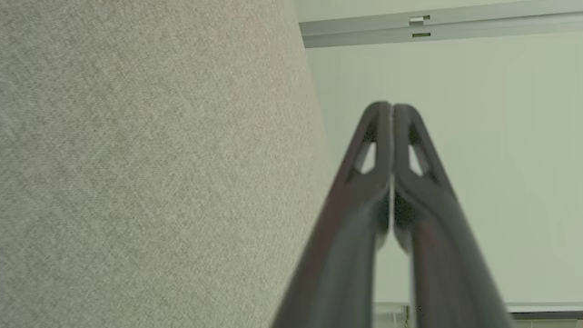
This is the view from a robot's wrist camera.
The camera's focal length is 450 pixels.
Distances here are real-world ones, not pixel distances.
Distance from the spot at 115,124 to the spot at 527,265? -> roughly 1203 mm
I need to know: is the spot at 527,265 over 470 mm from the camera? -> yes
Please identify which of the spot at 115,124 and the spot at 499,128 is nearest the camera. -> the spot at 115,124
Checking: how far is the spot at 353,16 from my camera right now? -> roughly 773 mm
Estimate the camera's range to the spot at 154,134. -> roughly 204 mm
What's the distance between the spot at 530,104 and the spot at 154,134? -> roughly 806 mm
